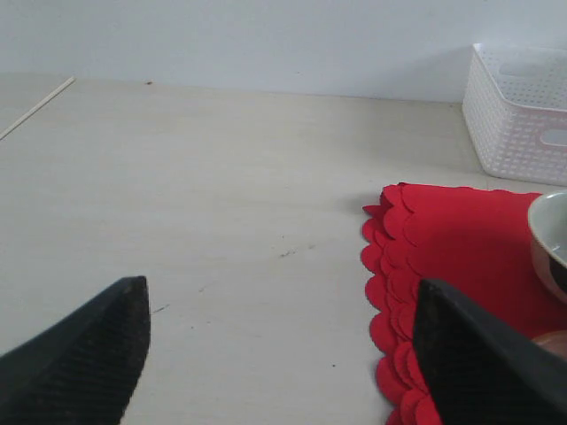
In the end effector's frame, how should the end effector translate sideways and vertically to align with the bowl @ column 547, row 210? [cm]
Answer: To center the bowl @ column 547, row 210 on the tool axis, the gripper moves 19.5 cm to the right and 5.5 cm down.
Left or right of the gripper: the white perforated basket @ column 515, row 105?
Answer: right
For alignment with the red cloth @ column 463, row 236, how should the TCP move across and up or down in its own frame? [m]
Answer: Shift 0.143 m to the right and 0.084 m down.
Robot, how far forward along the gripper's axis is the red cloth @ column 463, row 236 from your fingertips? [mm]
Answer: Approximately 215 mm.
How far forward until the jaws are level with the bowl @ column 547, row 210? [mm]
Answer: 200 mm forward.
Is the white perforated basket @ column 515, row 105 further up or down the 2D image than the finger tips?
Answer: In the 2D image, the white perforated basket @ column 515, row 105 appears further up.
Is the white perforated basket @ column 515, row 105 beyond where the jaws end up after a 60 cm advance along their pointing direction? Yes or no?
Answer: No
